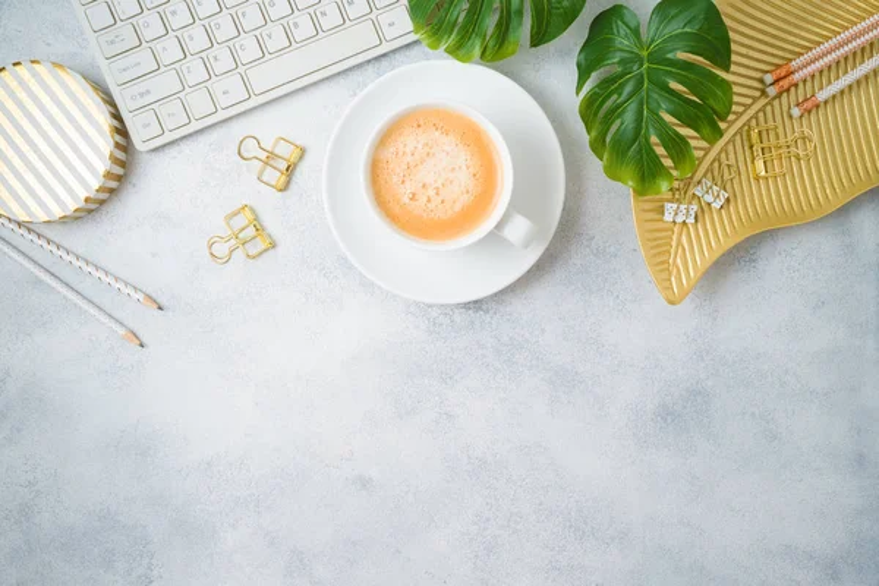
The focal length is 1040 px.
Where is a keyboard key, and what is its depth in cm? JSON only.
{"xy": [312, 57], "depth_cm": 67.9}
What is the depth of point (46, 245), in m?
0.700
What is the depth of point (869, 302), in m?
0.718
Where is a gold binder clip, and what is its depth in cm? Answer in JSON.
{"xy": [271, 160], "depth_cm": 70.3}
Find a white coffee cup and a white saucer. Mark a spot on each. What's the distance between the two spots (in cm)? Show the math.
White coffee cup: pixel (497, 216), depth ~ 64.0 cm
White saucer: pixel (491, 249), depth ~ 67.3 cm
Difference in the image plane ~ 1.9 cm
Depth difference = 67.3 - 64.0 = 3.3 cm
Total distance = sqrt(difference in the image plane**2 + depth difference**2) = sqrt(1.9**2 + 3.3**2) = 3.8 cm
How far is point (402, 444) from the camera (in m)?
0.716
